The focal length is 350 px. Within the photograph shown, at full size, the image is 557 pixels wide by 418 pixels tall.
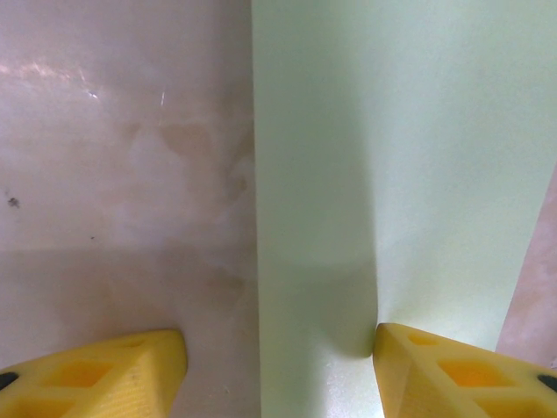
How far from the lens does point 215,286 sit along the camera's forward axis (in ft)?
0.281

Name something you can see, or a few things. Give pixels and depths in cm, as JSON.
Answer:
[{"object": "paper", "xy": [418, 148], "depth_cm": 8.4}]

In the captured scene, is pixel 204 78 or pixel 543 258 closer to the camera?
pixel 204 78

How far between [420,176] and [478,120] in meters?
0.020

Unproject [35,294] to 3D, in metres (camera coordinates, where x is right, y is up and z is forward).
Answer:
(-0.054, -0.019, 0.075)

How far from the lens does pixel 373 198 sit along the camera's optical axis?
0.085m

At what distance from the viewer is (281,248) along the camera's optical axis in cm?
8.3

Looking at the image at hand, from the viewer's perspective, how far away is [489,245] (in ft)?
0.340

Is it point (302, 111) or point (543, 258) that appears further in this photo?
point (543, 258)

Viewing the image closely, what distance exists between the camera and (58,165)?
2.61 inches

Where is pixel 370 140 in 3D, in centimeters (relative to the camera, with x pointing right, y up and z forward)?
(2.1, 1.6, 7.9)

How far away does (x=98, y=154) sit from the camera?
0.222ft

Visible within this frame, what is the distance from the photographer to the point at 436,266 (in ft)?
0.326

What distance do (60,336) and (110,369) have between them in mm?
23

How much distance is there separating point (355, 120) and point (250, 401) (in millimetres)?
87

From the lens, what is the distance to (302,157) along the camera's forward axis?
77 mm

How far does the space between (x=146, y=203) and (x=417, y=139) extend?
0.064 m

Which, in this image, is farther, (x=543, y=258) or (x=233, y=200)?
(x=543, y=258)
